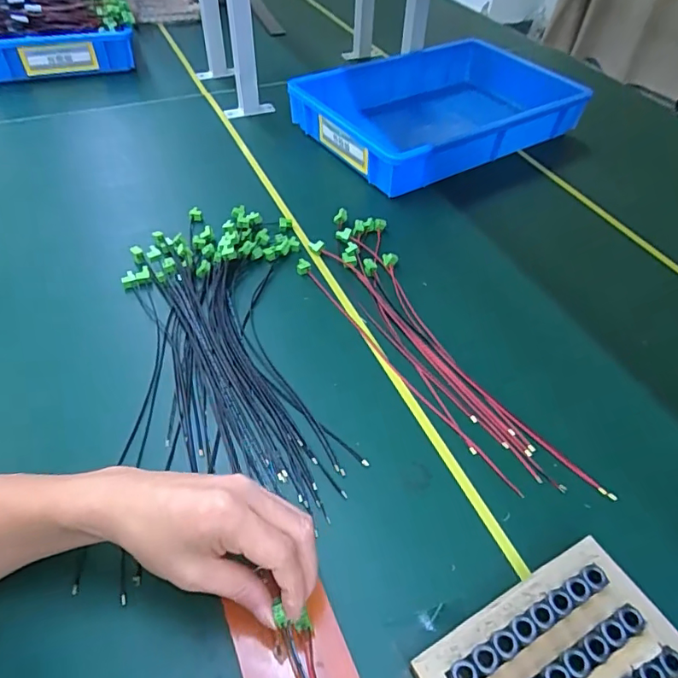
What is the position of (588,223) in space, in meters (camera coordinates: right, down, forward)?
(0.355, -0.165, 0.724)

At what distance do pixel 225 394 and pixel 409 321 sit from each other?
22.1 centimetres

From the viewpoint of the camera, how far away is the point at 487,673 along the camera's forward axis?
1.089ft

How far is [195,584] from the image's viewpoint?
32.0 cm

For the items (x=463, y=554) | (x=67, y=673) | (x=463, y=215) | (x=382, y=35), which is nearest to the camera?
(x=67, y=673)

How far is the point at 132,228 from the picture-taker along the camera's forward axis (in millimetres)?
658

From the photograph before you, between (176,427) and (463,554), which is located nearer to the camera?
(463,554)

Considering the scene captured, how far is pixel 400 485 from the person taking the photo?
447 millimetres

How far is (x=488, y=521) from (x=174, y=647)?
10.19 inches

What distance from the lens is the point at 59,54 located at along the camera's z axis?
0.898 meters

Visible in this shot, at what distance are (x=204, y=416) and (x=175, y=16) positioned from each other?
106.9 cm

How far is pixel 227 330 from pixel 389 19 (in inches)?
35.50

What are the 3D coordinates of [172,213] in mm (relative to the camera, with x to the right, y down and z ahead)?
(-220, -167, 673)

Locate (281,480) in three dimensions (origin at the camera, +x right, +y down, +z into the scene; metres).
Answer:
(-0.050, 0.123, 0.441)

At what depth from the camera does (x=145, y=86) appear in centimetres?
94.6

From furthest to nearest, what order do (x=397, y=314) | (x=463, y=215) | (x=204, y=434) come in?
1. (x=463, y=215)
2. (x=397, y=314)
3. (x=204, y=434)

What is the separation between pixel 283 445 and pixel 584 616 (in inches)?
10.56

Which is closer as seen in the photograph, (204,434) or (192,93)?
(204,434)

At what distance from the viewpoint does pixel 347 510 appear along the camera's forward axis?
431mm

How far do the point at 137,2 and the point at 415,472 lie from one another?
4.003ft

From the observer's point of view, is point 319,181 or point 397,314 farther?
point 319,181

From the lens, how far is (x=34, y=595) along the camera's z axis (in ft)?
1.232

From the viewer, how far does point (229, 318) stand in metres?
0.566
